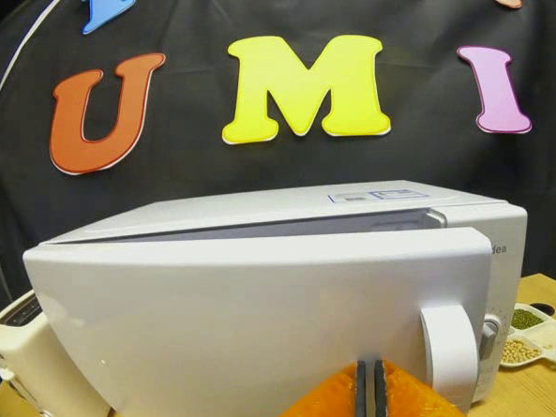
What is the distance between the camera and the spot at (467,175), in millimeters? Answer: The spot at (467,175) is at a depth of 565 mm.
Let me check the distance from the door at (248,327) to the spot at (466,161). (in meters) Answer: The door at (248,327) and the spot at (466,161) are 0.635 m apart.
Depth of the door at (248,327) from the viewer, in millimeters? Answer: The door at (248,327) is at a depth of 126 mm.
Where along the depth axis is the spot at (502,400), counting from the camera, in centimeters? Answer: The depth of the spot at (502,400) is 18.6 cm.
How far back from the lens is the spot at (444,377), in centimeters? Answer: The camera is separated from the spot at (444,377) by 9.0 cm.
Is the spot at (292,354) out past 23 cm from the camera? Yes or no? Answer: No
